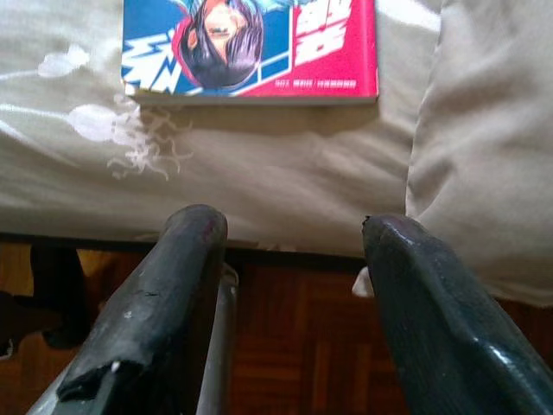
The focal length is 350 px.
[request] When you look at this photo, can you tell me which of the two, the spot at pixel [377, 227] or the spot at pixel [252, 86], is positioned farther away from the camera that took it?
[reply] spot at pixel [252, 86]
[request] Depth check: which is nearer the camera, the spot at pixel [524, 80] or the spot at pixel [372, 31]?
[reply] spot at pixel [524, 80]
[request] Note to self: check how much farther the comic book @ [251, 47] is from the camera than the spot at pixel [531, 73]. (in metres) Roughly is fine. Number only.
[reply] 0.07
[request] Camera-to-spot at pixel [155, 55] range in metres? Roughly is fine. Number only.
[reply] 0.20
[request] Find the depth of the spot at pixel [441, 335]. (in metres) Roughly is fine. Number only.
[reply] 0.06
